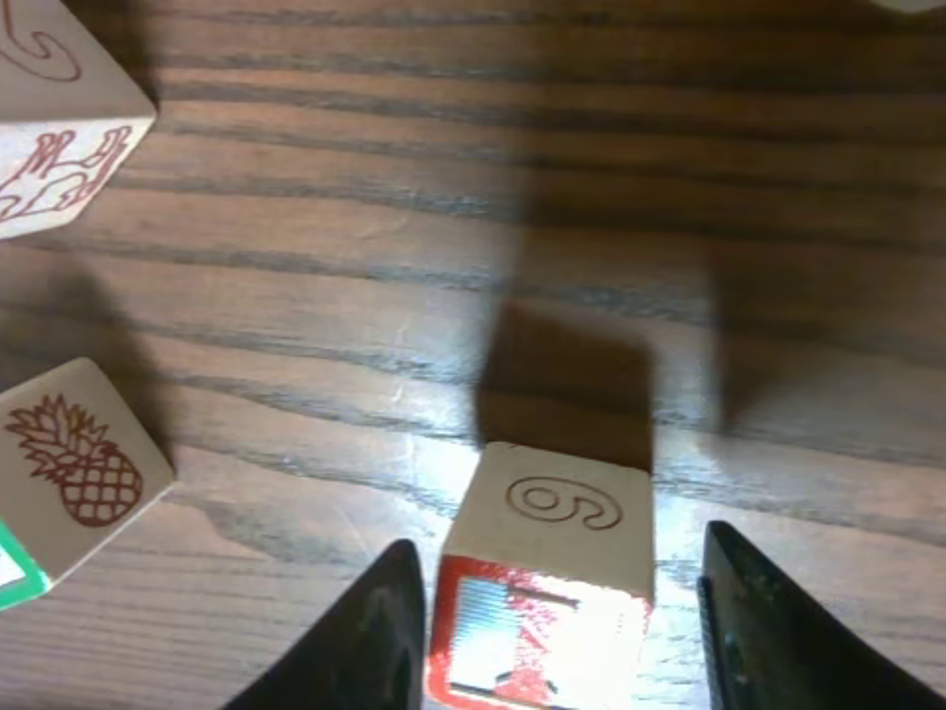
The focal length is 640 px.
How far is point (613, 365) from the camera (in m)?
0.105
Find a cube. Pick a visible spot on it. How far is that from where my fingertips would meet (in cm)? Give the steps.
Where the fingertips would meet: pixel (544, 587), depth ≈ 9.5 cm
Cube: pixel (544, 570), depth ≈ 8.4 cm
Forward = object depth - fingertip depth = 8.4 - 9.5 = -1.1 cm
Right of the fingertips ≈ 0.0 cm
Down from the fingertips ≈ -0.6 cm
Distance = √(forward² + right² + down²) = √((-1.1)² + 0.0² + (-0.6)²) = 1.3 cm
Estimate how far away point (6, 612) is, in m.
0.150
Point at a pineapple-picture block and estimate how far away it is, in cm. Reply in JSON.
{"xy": [46, 470], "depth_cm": 10.4}
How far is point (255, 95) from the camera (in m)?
0.097
